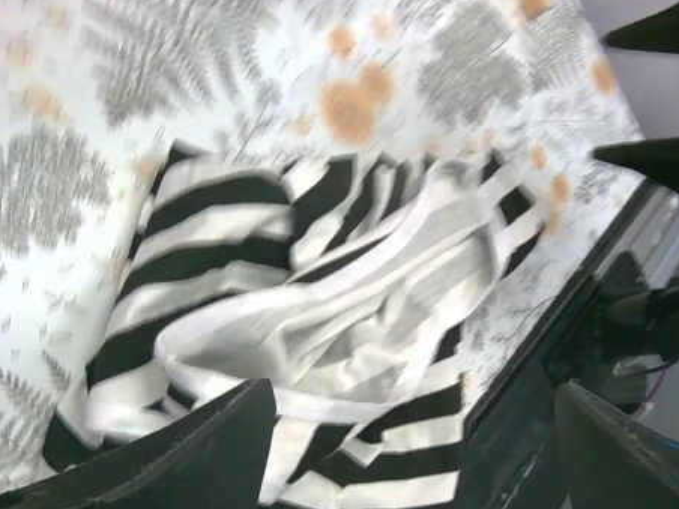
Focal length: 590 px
Query: With sorted(objs, key=lambda o: o.x), would the floral table cover at pixel x=87, y=62 appear after or before a detection at the image's centre column?
Result: before
Query: After a vertical flip (top swapped with bottom), which half of the image would the part of the floral table cover at pixel x=87, y=62 be in, right or left?
Result: left
